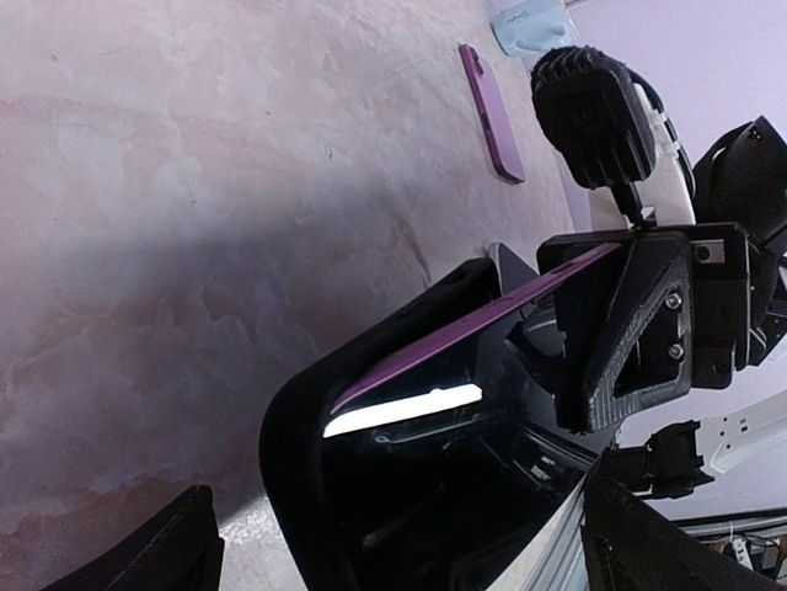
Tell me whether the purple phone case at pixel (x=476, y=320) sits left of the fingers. Nope.
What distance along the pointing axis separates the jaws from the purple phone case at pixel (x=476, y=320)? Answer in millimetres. I'd say 18 millimetres.
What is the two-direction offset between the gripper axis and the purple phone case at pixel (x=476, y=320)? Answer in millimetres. The gripper should go 16 millimetres to the right and 42 millimetres up.
